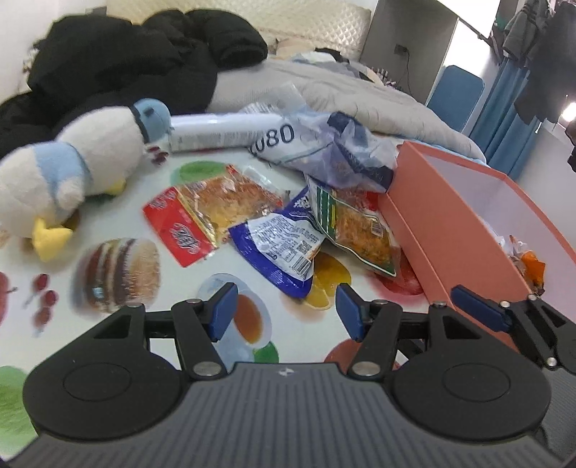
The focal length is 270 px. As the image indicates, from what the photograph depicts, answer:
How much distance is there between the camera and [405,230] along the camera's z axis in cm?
34.6

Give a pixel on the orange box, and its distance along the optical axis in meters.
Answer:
(450, 238), 0.263 meters

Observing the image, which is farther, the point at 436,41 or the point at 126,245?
the point at 436,41

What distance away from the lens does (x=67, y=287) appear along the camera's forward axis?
195 mm

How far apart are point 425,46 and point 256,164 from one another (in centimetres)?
195.8

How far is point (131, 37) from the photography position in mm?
362

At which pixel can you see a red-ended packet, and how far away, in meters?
(202,216), 0.293 meters

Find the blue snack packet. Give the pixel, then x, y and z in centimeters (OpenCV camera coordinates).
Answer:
(279, 248), at (-0.8, 2.3, 28.4)

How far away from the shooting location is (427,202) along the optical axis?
1.001ft

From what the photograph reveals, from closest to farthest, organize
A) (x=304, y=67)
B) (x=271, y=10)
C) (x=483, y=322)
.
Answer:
1. (x=483, y=322)
2. (x=304, y=67)
3. (x=271, y=10)

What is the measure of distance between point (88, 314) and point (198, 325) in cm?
19.0

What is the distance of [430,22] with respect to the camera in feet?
4.399

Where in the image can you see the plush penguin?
(79, 176)

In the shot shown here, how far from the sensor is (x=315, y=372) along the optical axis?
5.9 centimetres

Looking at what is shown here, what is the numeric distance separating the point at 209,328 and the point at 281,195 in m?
0.293

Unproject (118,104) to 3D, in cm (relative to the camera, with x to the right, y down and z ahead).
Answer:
(-29.3, -21.2, 36.4)

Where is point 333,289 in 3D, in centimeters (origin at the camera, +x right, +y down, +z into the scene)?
(4.9, 6.7, 27.8)

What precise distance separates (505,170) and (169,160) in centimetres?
242.2

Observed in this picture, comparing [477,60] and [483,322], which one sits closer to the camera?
[483,322]

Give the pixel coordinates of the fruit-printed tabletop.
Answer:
[60, 342]

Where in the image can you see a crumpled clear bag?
[335,151]

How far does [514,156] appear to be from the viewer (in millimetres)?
1572

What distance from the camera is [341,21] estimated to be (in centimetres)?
145.5
